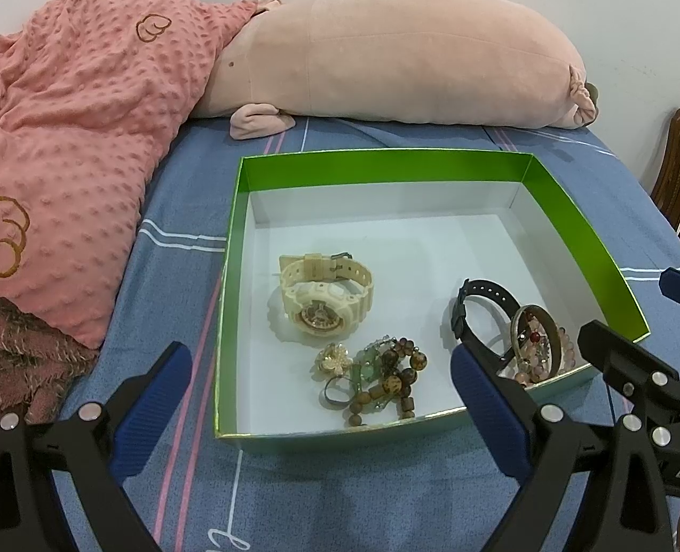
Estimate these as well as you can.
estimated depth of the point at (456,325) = 22.5 cm
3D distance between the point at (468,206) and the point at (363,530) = 29.2 cm
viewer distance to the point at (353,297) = 20.7 cm
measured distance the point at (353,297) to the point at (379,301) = 4.7 cm
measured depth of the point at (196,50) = 32.7 cm
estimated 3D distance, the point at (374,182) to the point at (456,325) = 13.6 cm
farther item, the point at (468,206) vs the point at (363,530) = The point at (468,206)
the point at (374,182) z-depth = 27.2 cm
